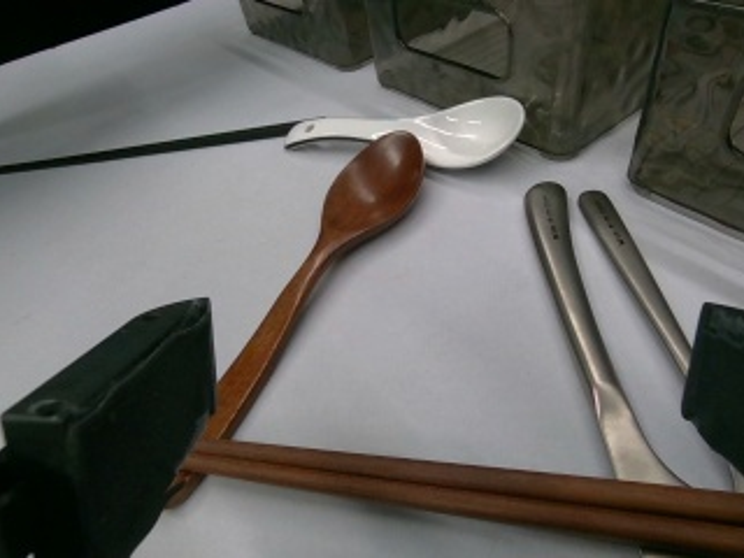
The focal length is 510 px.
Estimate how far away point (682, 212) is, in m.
0.202
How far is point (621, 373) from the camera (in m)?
0.158
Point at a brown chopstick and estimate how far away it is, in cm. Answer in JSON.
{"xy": [687, 519], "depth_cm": 11.8}
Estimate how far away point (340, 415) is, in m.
0.164
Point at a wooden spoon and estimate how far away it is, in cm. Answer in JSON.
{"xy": [370, 194], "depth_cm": 21.9}
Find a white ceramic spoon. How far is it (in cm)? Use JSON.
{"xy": [463, 133], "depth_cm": 24.1}
